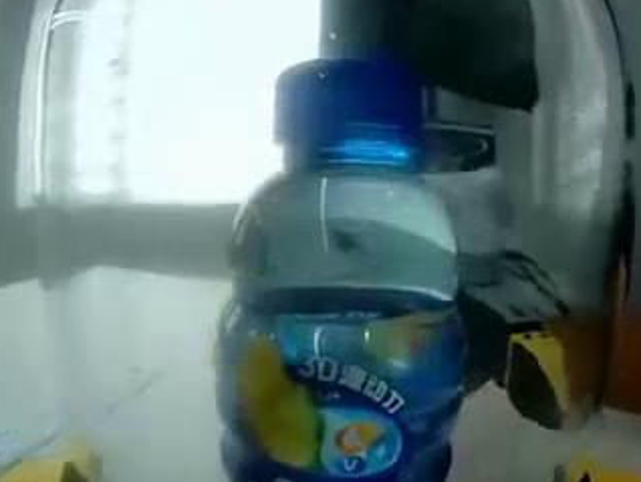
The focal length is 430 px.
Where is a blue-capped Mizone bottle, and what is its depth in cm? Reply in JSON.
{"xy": [341, 341], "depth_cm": 8.5}
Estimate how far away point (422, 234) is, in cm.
8.9
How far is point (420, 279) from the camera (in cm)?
8.9
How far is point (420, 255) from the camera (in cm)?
8.9
